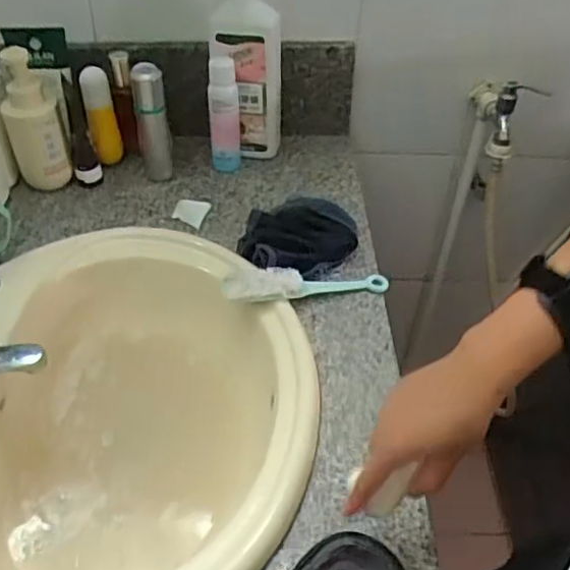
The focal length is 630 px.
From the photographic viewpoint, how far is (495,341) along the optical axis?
0.454m

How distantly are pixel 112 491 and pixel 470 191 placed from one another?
2.668 feet

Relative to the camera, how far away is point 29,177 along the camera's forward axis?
89.0cm

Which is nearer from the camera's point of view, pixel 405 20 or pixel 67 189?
pixel 67 189

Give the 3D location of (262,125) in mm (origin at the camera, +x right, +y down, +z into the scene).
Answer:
(-34, -239, 948)

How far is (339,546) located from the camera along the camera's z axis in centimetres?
52.3

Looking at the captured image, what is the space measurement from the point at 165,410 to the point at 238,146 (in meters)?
0.436

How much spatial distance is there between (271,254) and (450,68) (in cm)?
47.8

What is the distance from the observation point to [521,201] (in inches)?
44.72

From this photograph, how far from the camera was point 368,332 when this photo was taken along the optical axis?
0.736 meters

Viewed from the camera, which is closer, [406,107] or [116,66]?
[116,66]

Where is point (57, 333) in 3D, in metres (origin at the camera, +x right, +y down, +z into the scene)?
(-0.282, 0.060, 0.775)

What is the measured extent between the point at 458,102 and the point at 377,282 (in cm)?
46.7

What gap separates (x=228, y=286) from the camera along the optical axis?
2.392 feet

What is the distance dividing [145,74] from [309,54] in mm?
257

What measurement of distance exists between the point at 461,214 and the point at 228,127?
0.497 meters

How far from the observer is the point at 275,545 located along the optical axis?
1.795 feet

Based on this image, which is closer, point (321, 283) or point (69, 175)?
point (321, 283)

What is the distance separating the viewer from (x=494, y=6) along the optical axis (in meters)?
0.954

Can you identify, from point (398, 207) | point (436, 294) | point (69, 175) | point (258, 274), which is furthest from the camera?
point (436, 294)

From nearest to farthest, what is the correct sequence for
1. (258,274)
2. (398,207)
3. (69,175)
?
1. (258,274)
2. (69,175)
3. (398,207)

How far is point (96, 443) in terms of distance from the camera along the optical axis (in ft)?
2.321

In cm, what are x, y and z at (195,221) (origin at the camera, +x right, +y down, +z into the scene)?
(-12.4, -8.8, 87.3)
